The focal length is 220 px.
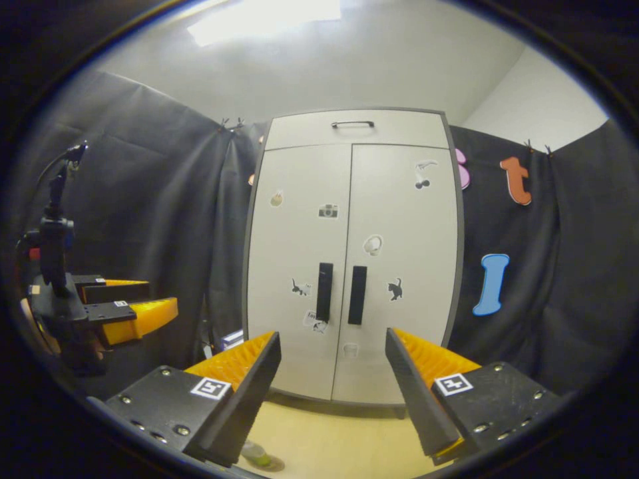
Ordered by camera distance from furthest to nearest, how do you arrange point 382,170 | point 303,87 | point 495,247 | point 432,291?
point 303,87
point 495,247
point 382,170
point 432,291

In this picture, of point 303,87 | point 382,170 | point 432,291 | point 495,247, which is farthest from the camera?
point 303,87

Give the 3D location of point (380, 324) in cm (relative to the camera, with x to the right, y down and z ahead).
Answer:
(14.0, 22.6, 44.4)

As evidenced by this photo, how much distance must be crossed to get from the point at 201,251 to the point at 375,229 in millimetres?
768

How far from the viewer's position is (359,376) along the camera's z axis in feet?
1.44

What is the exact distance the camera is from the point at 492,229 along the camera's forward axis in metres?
0.70

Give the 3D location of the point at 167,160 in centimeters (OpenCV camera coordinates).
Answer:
(-59.7, -35.0, 62.2)

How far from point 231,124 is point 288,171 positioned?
0.80 meters

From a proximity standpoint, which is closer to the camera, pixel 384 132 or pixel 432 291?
pixel 432 291

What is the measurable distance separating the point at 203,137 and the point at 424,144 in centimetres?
91.0

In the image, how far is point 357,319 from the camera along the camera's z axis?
0.45 metres

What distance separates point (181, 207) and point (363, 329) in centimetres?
83.4

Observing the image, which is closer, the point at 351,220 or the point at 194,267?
the point at 351,220

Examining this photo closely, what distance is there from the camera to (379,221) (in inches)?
18.58

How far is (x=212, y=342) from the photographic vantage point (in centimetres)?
86.6

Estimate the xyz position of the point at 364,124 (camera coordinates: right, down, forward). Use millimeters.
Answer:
(122, -372, 512)

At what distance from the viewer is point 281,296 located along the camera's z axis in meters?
0.51

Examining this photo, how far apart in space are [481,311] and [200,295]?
1.30 meters

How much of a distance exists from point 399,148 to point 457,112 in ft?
7.47

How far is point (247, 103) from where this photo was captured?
1.73 metres

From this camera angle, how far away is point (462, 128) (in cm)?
74.0

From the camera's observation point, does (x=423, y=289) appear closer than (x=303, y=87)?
Yes

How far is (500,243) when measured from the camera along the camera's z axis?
0.69 m
